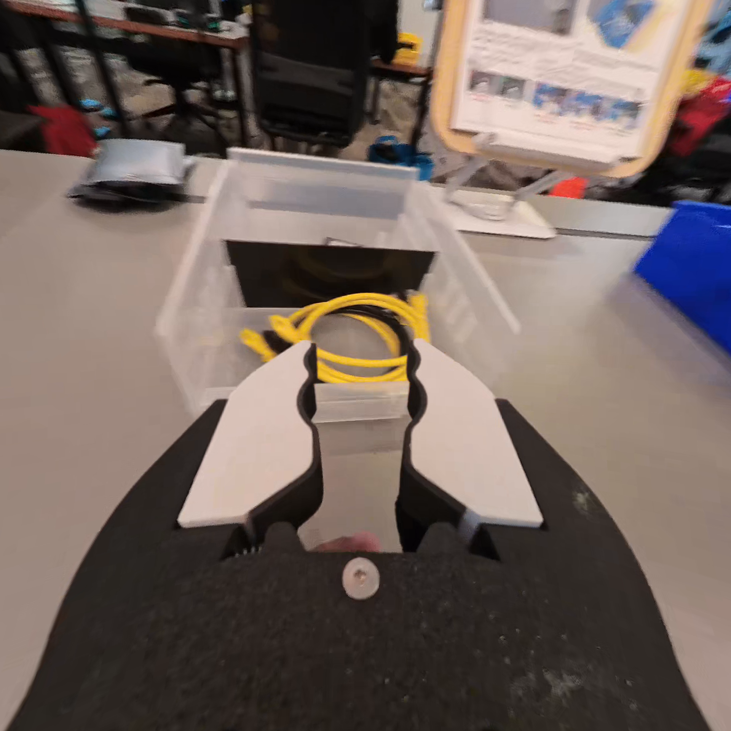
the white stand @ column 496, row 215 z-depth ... 0.547 metres
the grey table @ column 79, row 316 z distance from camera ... 0.283 metres
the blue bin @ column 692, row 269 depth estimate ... 0.424 metres
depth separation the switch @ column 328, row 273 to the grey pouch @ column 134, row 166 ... 0.115 metres
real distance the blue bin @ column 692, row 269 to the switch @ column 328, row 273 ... 0.505 metres
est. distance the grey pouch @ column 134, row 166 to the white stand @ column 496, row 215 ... 0.562 metres
